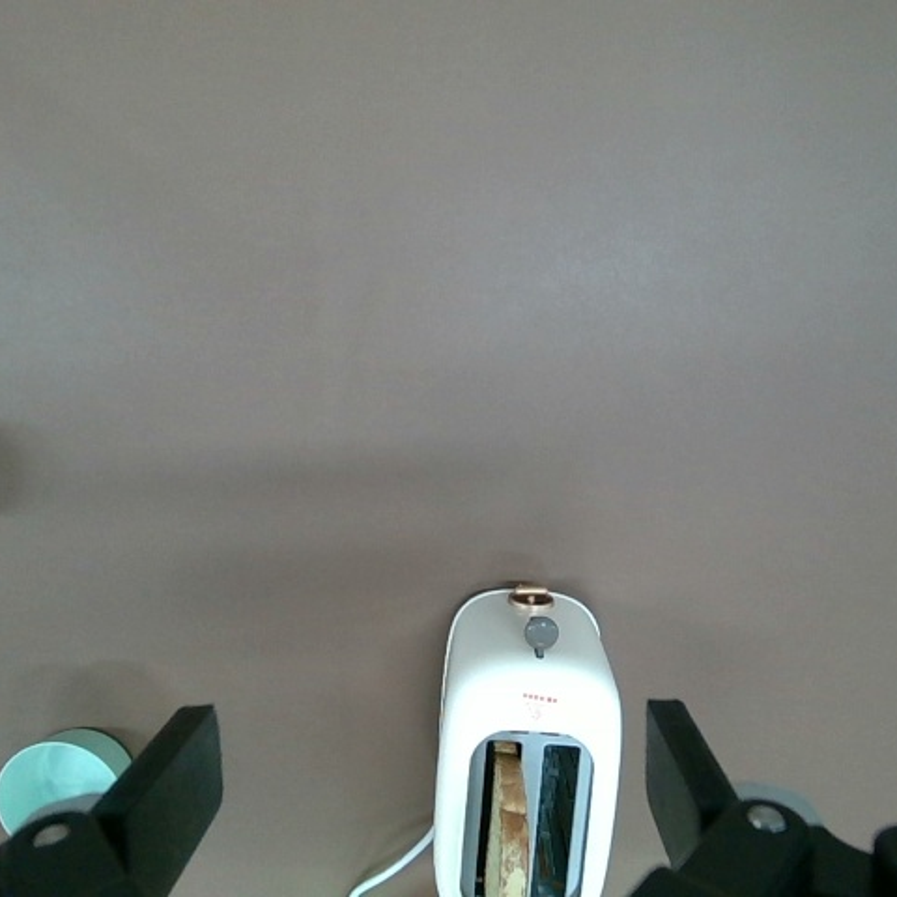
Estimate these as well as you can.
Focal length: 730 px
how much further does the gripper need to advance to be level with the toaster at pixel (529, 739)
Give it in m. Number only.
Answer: 0.330
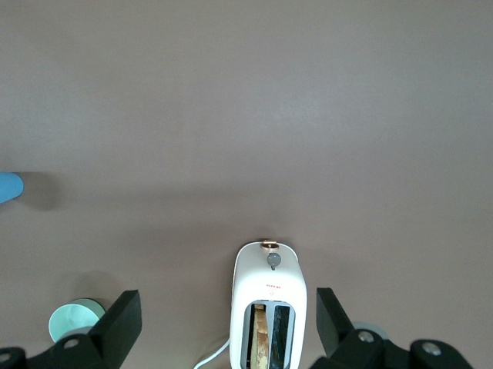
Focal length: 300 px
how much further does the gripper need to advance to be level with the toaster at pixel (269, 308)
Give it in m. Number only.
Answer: 0.337
